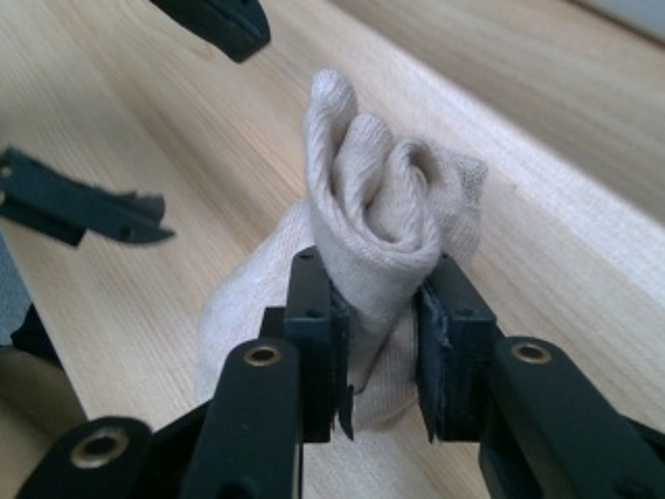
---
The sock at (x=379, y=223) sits three inches from the camera.
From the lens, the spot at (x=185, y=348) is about six inches away.
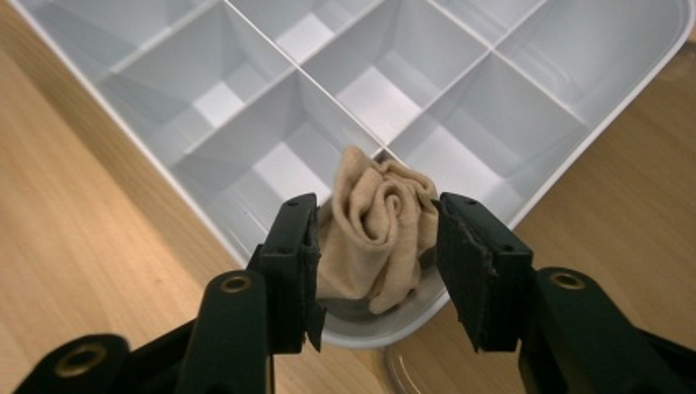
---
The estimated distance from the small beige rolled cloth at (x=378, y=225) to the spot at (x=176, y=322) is six inches.
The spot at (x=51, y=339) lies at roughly eight inches from the camera.
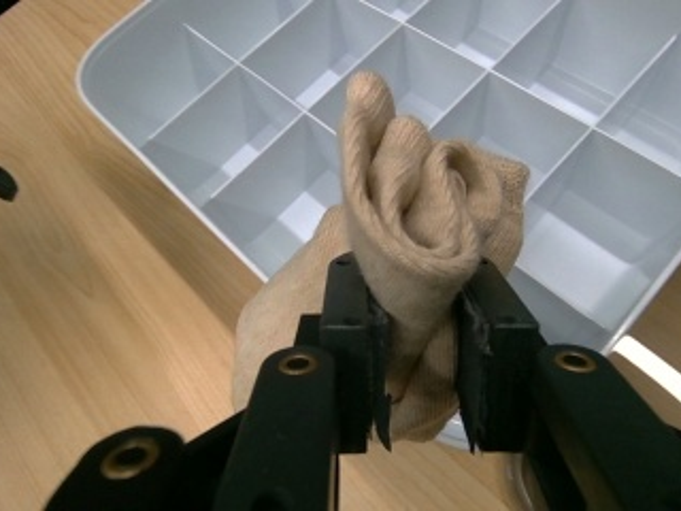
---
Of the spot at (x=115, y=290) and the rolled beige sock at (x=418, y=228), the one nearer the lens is the rolled beige sock at (x=418, y=228).
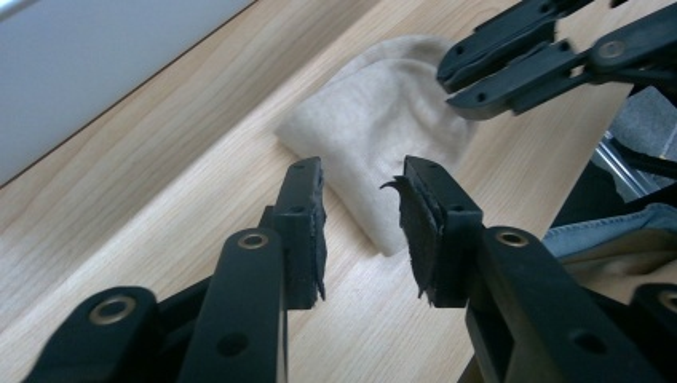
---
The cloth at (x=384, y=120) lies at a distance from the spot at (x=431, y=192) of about four inches.
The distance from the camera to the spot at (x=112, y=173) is six inches.
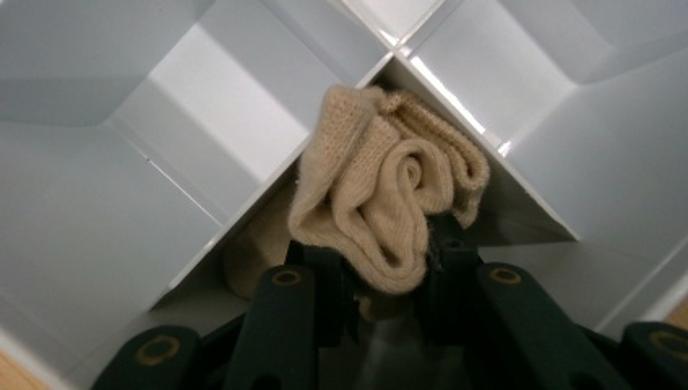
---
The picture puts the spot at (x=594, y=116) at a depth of five inches.
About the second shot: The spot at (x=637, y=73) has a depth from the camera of seven inches.
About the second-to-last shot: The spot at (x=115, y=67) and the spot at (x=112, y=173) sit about two inches from each other.
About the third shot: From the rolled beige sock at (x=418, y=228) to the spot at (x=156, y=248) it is eleven inches.
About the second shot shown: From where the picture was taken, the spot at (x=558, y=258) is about eight inches away.
